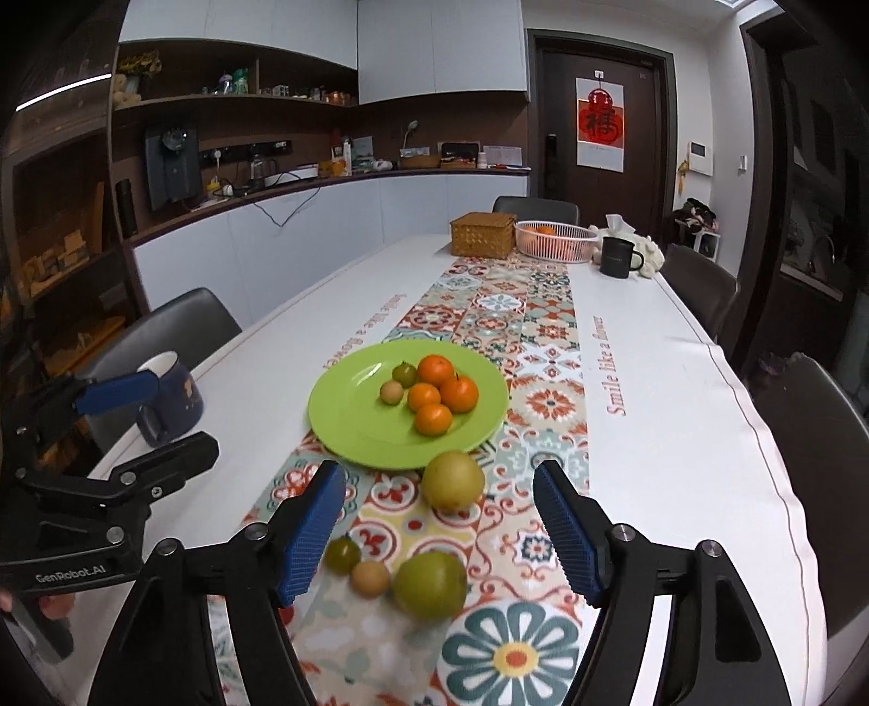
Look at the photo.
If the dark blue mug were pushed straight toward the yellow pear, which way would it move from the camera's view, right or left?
Right

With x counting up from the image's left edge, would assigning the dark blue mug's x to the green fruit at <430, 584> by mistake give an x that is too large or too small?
Too small

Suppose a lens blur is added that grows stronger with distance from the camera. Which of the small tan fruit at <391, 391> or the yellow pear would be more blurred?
The small tan fruit

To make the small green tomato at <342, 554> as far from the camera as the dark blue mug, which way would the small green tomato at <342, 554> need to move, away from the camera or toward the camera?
Away from the camera

